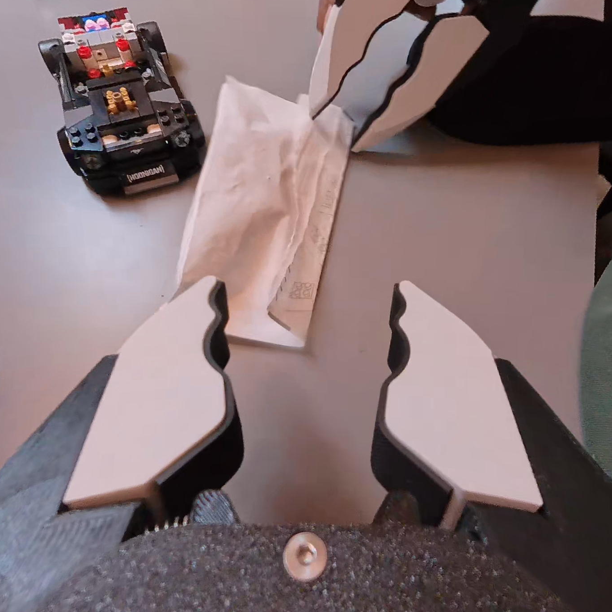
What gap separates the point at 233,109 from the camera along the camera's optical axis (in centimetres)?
21.2

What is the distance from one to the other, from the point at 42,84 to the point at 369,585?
35.3cm

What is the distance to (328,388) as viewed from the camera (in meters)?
0.176

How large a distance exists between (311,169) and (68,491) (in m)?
0.210

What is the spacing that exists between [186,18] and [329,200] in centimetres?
22.3

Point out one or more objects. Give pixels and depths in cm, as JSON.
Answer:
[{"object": "lego car", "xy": [119, 107], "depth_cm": 21.1}, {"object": "paper bag", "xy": [268, 200], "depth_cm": 19.8}]

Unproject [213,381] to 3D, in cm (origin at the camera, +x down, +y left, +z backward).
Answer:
(1.7, 2.1, -8.2)

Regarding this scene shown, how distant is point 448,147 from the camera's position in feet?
0.825

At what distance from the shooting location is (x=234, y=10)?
1.028 ft

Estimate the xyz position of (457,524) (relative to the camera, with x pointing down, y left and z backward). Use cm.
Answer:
(3.8, -2.6, -6.2)

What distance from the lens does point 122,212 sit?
0.218 m

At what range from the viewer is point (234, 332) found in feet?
0.611

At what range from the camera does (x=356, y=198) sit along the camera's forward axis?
0.228 metres

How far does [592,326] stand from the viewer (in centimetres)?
18.0

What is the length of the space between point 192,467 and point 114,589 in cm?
2.1
